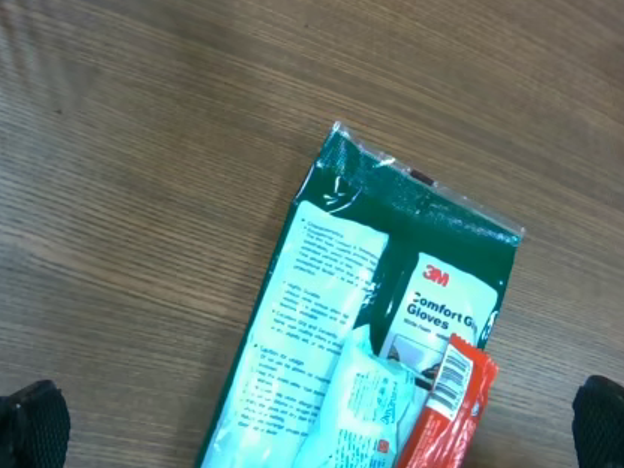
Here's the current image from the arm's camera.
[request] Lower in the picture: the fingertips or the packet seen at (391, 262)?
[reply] the fingertips
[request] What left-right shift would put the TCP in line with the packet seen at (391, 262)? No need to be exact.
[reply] 0.04 m right
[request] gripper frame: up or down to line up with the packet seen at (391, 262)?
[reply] down
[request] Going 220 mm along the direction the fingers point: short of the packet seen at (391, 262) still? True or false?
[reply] false
